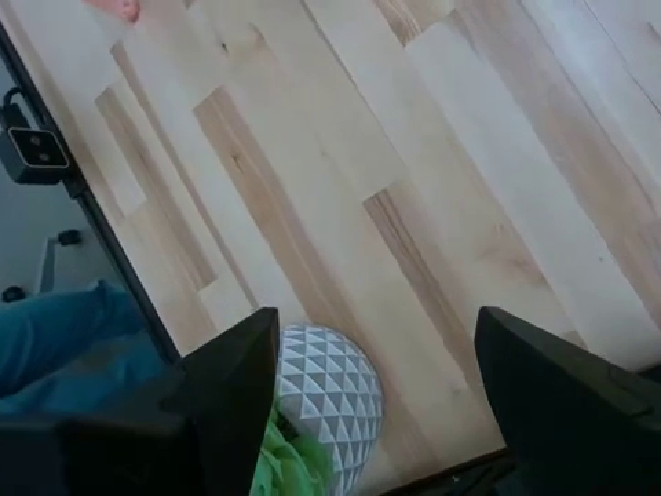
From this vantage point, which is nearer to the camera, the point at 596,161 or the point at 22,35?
the point at 596,161

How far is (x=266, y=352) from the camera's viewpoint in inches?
3.58

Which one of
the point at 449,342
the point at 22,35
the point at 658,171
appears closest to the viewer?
the point at 658,171

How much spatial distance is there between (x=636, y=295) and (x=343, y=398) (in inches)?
8.13

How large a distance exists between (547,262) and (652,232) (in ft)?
0.216

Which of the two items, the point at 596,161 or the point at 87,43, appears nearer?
the point at 596,161

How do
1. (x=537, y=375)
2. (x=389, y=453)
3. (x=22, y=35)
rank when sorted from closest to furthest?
(x=537, y=375) < (x=389, y=453) < (x=22, y=35)

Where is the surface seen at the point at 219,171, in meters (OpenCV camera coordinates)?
(-0.097, -0.067, 0.394)

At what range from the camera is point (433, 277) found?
1.108ft

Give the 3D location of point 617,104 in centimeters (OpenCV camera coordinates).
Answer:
(18.6, -9.3, 28.3)

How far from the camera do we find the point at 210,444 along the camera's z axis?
64 mm

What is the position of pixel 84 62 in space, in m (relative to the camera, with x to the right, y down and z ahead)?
(-0.238, -0.180, 0.435)

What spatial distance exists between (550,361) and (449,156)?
10.60 inches

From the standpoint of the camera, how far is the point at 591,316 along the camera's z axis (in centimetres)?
30.1

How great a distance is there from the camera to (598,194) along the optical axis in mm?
293

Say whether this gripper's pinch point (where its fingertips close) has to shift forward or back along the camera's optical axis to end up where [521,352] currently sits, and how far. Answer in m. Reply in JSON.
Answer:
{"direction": "back", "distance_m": 0.026}

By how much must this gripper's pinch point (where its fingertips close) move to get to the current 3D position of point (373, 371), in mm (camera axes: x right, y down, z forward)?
(22, 78, 243)

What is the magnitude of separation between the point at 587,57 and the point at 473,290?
0.568 ft

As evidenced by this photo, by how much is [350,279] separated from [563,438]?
0.292m

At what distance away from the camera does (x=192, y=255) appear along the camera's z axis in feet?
1.358

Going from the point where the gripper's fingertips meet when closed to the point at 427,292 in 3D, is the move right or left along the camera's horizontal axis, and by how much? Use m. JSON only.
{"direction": "right", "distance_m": 0.062}

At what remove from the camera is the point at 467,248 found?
32.7 cm

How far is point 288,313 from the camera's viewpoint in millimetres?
385

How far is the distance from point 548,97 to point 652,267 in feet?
0.432

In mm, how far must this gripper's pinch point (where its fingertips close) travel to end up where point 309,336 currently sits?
231

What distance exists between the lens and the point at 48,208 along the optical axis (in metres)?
1.495

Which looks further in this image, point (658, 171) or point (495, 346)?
point (658, 171)
